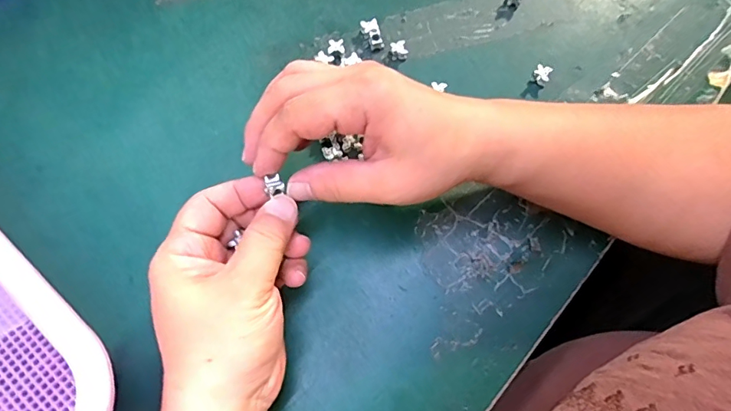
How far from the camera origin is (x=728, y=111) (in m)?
0.259

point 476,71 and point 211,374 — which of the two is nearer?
point 211,374

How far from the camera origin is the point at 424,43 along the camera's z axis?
13.44 inches

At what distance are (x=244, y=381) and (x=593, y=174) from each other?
0.652 ft

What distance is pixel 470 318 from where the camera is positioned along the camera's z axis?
279 millimetres

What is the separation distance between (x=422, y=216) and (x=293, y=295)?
9.3 centimetres

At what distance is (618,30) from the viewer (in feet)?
1.142

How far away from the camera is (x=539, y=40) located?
34.5 centimetres

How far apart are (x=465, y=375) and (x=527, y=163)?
12.4 centimetres

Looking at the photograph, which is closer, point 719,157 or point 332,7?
point 719,157

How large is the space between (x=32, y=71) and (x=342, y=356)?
0.293m

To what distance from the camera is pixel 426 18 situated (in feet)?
1.143

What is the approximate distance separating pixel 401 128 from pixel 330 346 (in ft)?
0.444

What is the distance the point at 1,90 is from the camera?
326mm

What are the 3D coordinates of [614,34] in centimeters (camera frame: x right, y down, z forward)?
(18.3, -12.5, 34.7)

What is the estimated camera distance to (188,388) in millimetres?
199

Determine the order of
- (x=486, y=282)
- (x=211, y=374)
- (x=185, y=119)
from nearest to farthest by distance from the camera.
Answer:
1. (x=211, y=374)
2. (x=486, y=282)
3. (x=185, y=119)

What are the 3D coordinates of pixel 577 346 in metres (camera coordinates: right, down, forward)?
(0.148, 0.099, 0.330)

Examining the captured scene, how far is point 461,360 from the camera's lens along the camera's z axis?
0.271m

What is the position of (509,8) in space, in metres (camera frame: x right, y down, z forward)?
(0.107, -0.147, 0.351)

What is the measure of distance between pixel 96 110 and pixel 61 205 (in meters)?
0.070

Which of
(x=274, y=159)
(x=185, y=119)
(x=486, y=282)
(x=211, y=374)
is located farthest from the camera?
(x=185, y=119)

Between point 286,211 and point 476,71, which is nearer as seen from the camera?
point 286,211
